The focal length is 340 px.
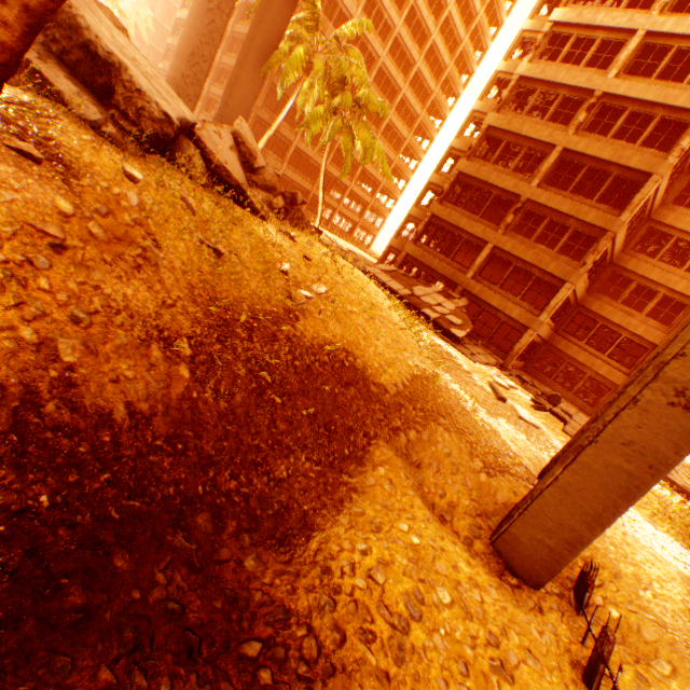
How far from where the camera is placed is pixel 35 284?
3635mm

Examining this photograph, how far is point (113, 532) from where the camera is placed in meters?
3.35

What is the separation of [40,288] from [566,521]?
8.75m

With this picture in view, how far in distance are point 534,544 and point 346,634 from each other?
4452 millimetres

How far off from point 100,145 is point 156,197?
37.7 inches

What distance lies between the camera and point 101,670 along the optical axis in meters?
2.68

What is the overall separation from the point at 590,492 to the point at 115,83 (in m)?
10.7

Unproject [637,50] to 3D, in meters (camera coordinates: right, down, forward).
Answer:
(14.93, -15.04, 17.59)

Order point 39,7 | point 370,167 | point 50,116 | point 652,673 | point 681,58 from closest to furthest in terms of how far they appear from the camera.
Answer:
point 39,7, point 50,116, point 652,673, point 681,58, point 370,167

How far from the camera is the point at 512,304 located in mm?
19797

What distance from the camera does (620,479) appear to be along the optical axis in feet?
19.7

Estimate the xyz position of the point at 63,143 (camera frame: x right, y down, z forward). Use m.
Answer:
(-3.79, -2.70, 4.63)

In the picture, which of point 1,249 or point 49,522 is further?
point 1,249

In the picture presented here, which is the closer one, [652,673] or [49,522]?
[49,522]

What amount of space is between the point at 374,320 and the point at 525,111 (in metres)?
19.4

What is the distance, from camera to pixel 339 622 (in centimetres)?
423

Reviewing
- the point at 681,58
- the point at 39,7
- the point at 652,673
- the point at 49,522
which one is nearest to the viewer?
the point at 49,522

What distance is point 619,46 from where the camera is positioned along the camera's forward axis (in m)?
19.2

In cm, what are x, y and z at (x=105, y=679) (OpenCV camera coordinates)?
(-185, 258, 266)

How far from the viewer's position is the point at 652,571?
8070 millimetres

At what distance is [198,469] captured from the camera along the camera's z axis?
460 centimetres

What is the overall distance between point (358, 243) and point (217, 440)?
49.1 meters

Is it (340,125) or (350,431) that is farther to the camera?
(340,125)
